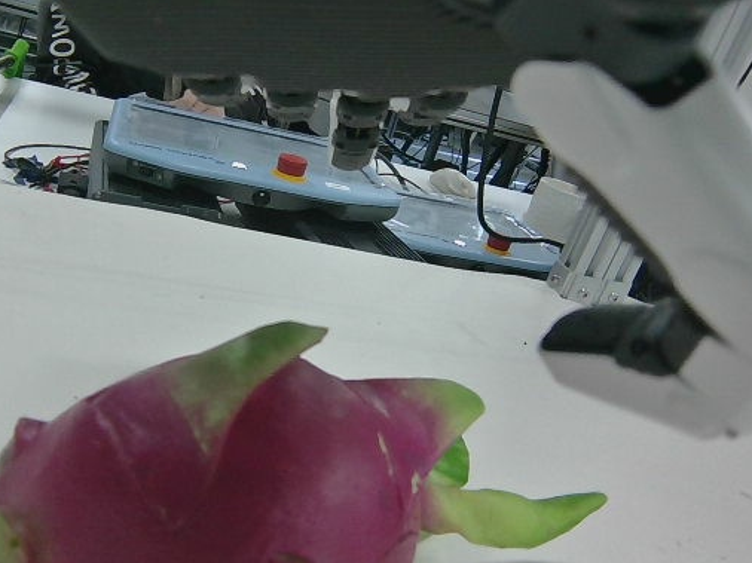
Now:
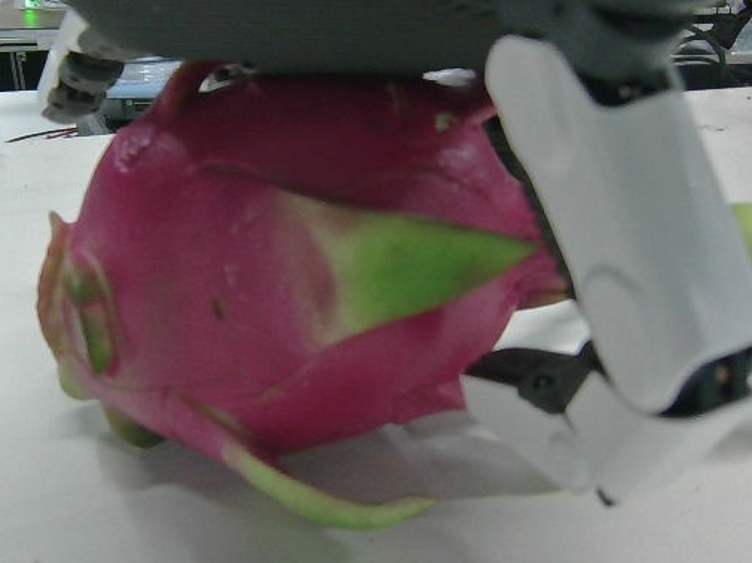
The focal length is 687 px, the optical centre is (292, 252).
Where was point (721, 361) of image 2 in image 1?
out of view
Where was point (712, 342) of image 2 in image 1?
out of view
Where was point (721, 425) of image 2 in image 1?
out of view
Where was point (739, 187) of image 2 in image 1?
[659, 461]
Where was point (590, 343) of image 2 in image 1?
on the gripper
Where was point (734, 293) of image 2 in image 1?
out of view
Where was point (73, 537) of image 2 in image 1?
out of view
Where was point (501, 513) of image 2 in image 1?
out of view
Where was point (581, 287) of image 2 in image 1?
on the gripper
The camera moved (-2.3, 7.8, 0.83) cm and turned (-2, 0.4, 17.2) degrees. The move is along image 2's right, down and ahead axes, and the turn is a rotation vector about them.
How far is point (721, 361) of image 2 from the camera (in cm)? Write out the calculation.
Same point in image 1: out of view, so can't triangulate
Depth ≈ 8.1 cm
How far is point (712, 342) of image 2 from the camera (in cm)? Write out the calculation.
Same point in image 1: out of view, so can't triangulate
Depth ≈ 7.6 cm
